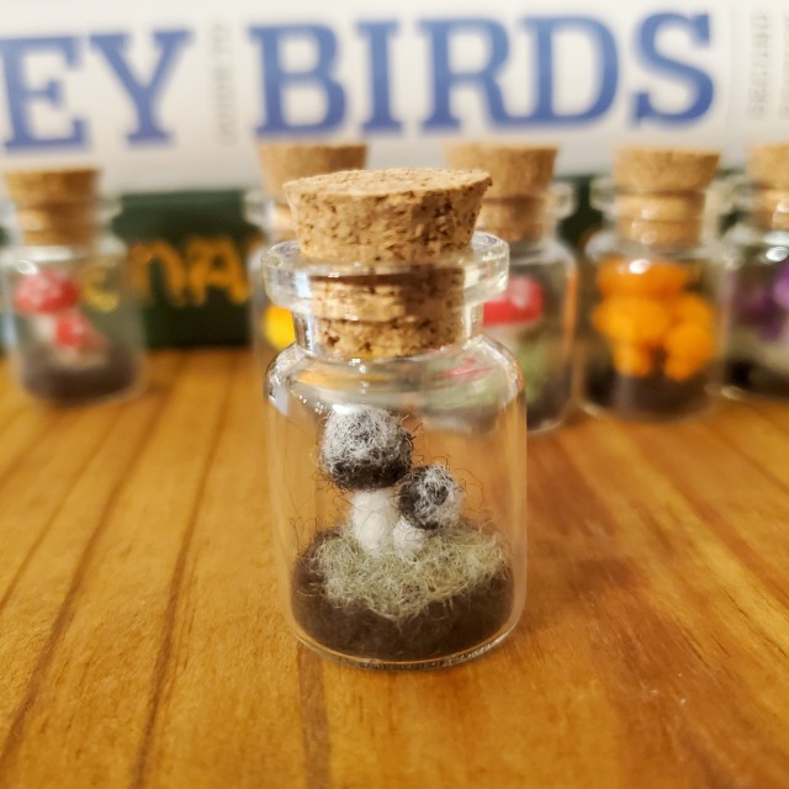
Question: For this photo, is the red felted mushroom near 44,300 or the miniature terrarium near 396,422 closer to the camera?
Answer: The miniature terrarium.

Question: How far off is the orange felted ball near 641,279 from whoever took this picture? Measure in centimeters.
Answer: 16.0 cm.

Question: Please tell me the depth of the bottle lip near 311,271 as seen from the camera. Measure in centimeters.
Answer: 10.6 cm.

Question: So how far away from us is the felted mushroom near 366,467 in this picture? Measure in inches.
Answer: 4.2 in.

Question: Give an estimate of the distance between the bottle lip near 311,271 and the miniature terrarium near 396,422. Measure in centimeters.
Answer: 1.5 cm.

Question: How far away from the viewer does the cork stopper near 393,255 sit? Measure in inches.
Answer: 4.1 in.

